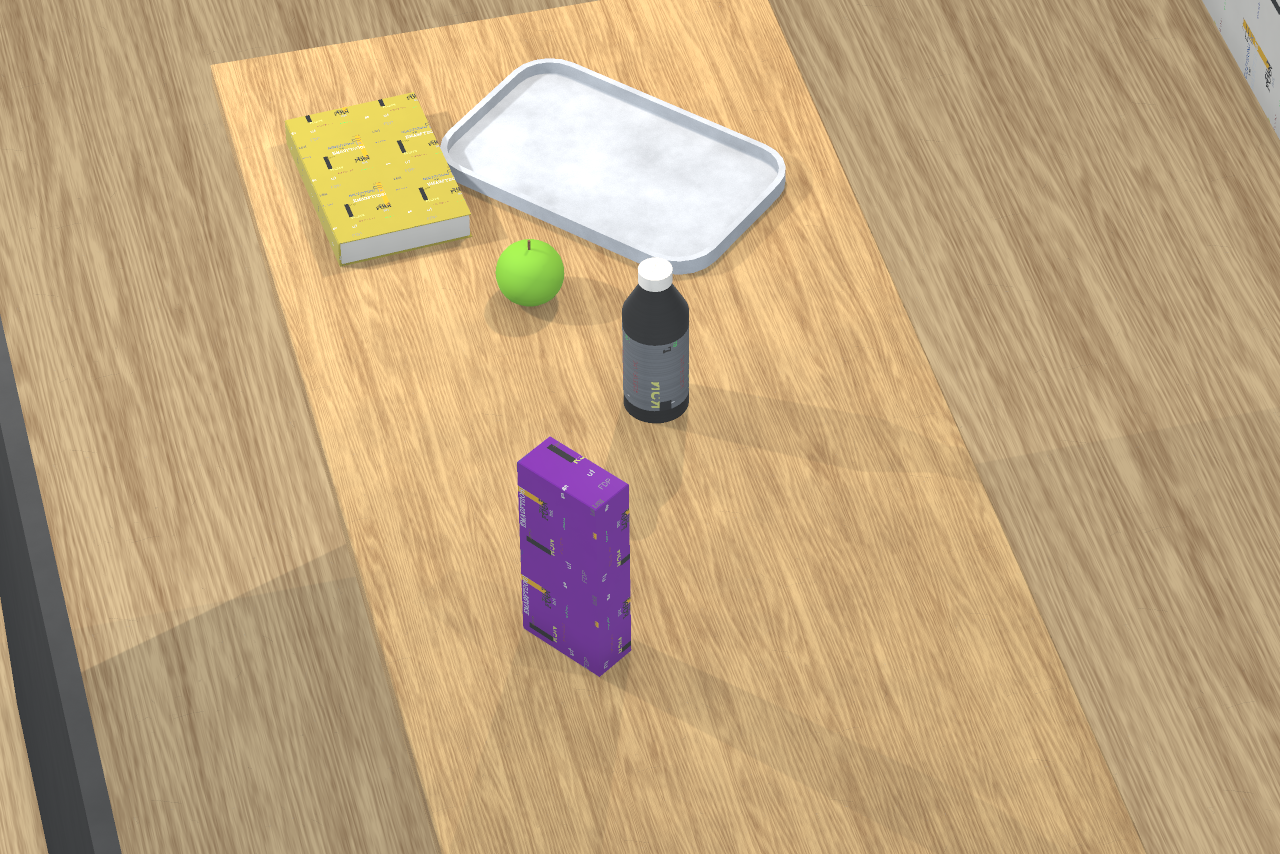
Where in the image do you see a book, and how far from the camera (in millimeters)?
[377, 179], 4122 millimeters

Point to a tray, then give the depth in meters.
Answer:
(614, 165), 4.172 meters

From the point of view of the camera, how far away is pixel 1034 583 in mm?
4952

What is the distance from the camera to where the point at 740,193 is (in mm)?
4142

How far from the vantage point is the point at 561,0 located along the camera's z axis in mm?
5706

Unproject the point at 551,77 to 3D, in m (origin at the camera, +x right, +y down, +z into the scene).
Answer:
(-0.085, -0.334, 4.266)

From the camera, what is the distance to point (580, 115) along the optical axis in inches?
166.35

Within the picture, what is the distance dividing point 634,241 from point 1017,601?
561 millimetres

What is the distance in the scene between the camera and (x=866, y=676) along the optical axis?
12.155 feet

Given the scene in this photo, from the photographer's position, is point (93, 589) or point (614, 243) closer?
point (614, 243)

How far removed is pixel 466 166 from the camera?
4173 mm

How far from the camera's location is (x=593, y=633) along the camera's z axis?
367.5 centimetres

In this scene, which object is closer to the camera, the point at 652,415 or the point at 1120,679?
the point at 652,415

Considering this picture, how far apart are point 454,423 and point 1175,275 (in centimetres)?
161.5

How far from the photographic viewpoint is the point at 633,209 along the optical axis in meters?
4.127

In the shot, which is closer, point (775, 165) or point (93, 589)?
point (775, 165)

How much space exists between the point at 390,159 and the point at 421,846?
0.876m

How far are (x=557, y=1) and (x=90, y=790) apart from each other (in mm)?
2421

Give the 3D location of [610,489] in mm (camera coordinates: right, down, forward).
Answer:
(-24, 50, 3587)
